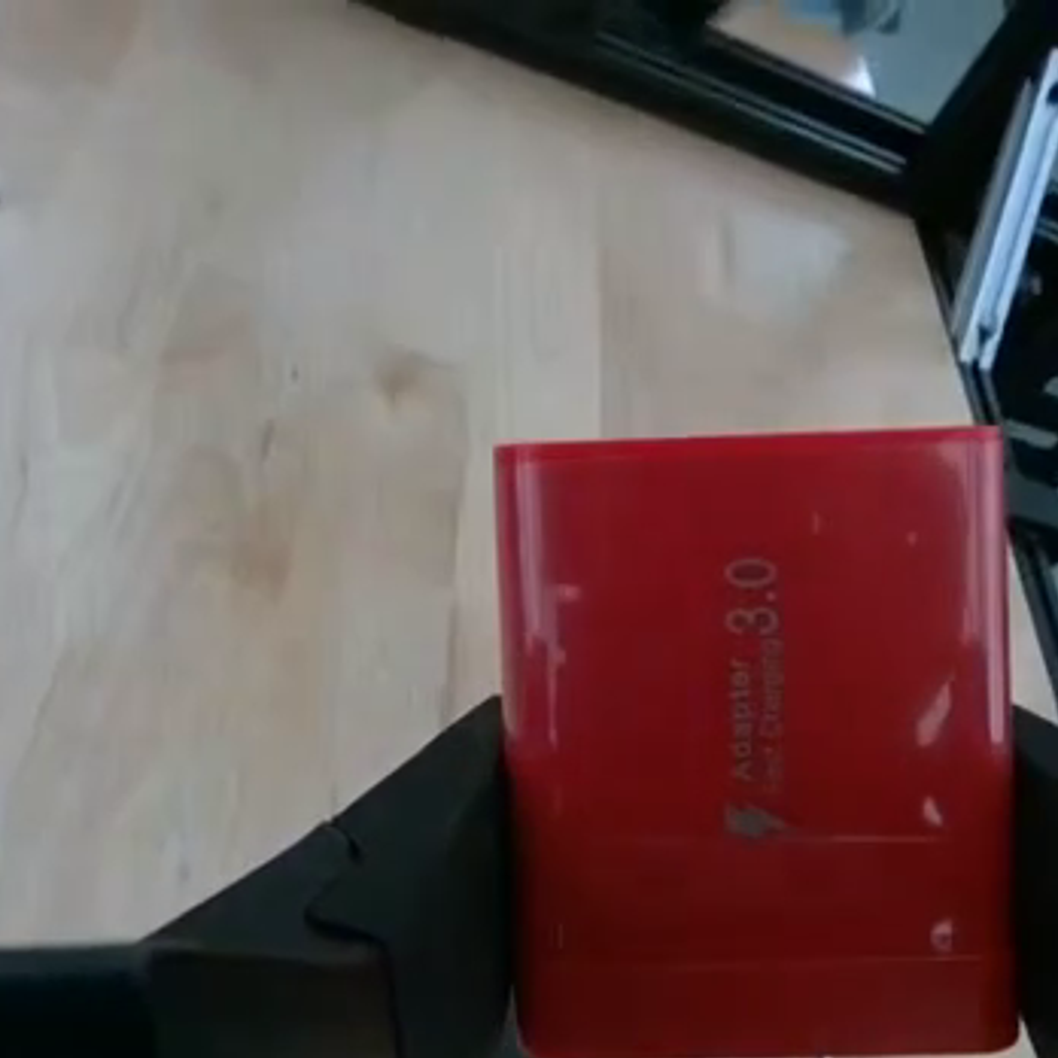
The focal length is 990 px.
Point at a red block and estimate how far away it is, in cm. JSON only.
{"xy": [752, 731], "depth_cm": 8.4}
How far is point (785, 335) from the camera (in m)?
0.42
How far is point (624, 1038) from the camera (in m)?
0.09
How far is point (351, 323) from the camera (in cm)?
32.9
